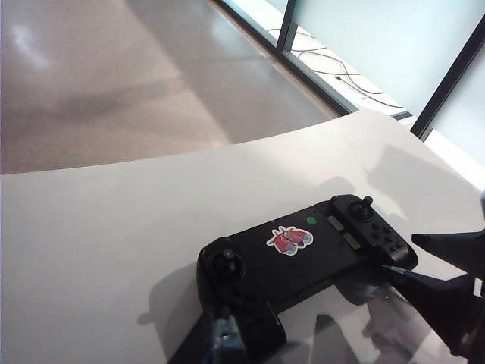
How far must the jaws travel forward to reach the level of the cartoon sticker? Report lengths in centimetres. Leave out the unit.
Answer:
21.7
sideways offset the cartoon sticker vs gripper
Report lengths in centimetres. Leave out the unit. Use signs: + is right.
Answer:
+4.8
